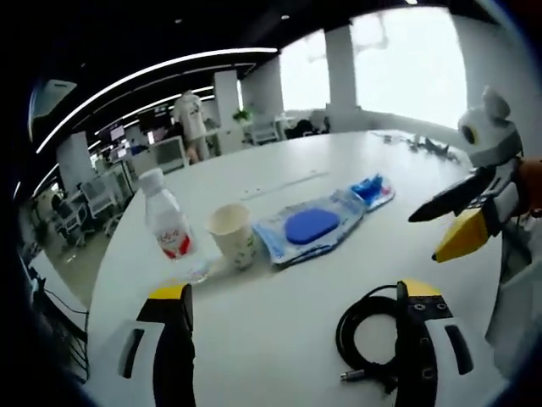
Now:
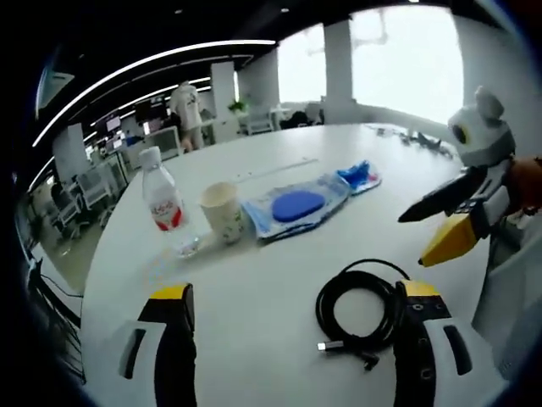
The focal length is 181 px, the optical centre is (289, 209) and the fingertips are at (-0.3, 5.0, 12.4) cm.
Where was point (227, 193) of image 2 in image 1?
[237, 218]
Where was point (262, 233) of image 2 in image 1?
[276, 259]
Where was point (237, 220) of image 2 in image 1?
[249, 246]
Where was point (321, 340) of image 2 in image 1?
[343, 370]
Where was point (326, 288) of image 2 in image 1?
[347, 315]
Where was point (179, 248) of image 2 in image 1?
[187, 274]
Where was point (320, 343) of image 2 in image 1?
[342, 374]
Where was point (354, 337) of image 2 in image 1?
[375, 364]
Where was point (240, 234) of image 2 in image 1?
[253, 259]
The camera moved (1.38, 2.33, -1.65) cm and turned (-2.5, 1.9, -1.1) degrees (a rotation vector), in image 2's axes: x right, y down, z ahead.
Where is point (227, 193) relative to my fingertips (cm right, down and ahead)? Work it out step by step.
Match in image 1: (237, 218)
Lens distortion: too large to triangulate
Depth ≈ 27.5 cm
Right of the camera ≈ -9.8 cm
Down from the camera ≈ -2.5 cm
From the fingertips = (right, down, depth) − fingertips = (-9.8, -2.5, 27.5) − (-0.3, 5.0, 12.4) = (-9.5, -7.5, 15.1) cm
Between the fingers? no
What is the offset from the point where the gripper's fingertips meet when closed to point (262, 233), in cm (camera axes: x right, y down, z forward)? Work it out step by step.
Match in image 1: (276, 259)
Lens distortion: too large to triangulate
Depth ≈ 27.5 cm
Right of the camera ≈ -4.2 cm
Down from the camera ≈ 3.8 cm
From the fingertips = (right, down, depth) − fingertips = (-4.2, 3.8, 27.5) − (-0.3, 5.0, 12.4) = (-3.9, -1.2, 15.1) cm
Between the fingers? no
